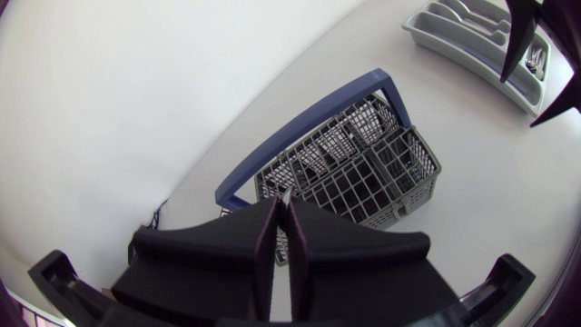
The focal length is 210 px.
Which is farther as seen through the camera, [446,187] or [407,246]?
[446,187]

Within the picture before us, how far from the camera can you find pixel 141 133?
56.6cm

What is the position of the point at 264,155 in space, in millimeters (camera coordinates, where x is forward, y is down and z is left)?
(177, 7, 15)

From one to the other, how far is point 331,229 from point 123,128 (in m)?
0.71

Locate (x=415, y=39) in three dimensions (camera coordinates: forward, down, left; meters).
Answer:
(0.355, -0.252, -0.309)

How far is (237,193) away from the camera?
0.50 meters

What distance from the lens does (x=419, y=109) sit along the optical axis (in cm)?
31.2

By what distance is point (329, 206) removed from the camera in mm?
229

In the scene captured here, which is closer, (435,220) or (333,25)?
(435,220)

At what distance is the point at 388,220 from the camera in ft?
0.75

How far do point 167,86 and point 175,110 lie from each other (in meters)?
0.08

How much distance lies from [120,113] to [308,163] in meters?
0.60

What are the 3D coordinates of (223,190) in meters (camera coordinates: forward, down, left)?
(0.197, 0.042, 0.058)

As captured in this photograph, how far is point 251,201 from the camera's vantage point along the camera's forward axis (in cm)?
46.1

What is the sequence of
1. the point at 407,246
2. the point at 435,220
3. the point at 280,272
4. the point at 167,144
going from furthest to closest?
1. the point at 167,144
2. the point at 280,272
3. the point at 435,220
4. the point at 407,246

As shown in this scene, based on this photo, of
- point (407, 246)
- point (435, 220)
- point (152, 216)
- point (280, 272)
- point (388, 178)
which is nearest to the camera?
point (407, 246)

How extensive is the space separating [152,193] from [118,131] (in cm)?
30.9

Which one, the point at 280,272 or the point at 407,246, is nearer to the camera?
the point at 407,246

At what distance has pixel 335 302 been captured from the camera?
0.106 feet

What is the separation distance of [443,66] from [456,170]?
0.23 meters

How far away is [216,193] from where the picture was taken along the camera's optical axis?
202 millimetres

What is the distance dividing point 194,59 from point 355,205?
0.56 metres

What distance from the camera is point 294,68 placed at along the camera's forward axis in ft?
2.01
